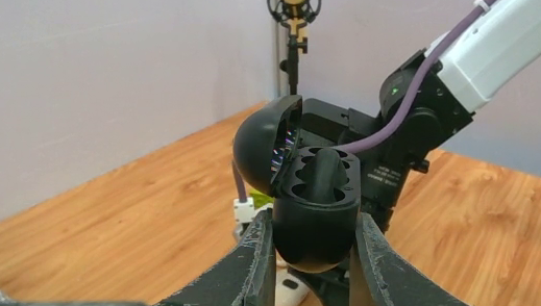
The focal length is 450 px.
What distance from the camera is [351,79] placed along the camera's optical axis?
3.168 feet

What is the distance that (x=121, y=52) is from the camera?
76.6 centimetres

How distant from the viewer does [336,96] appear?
3.312 ft

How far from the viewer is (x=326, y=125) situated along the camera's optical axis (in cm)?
39.9

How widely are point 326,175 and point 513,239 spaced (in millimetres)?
575

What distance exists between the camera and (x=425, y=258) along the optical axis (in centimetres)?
56.4

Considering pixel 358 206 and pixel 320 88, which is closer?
pixel 358 206

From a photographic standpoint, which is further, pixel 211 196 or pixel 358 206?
pixel 211 196

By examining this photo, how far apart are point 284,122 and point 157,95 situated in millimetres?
749

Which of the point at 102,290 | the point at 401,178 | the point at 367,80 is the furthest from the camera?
the point at 367,80

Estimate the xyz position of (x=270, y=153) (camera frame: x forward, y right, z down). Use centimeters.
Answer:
(11.9, 0.0, 0.0)

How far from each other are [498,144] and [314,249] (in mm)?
811

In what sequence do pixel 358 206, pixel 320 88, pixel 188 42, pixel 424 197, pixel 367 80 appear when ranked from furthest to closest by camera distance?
pixel 320 88 > pixel 367 80 > pixel 188 42 > pixel 424 197 > pixel 358 206

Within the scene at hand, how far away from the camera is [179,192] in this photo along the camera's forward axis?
29.00 inches

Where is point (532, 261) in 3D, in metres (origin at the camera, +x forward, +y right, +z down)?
(0.543, 0.339, 0.141)

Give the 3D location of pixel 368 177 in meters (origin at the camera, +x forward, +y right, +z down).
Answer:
(0.398, 0.088, 0.022)

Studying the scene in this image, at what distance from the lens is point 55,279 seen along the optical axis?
569 millimetres

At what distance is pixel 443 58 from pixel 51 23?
0.56m

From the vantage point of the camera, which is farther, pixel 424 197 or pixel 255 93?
pixel 255 93

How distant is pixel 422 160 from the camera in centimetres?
37.7

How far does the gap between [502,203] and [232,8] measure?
626mm

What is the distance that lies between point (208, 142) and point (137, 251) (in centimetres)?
32.8

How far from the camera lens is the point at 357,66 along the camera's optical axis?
0.95 metres
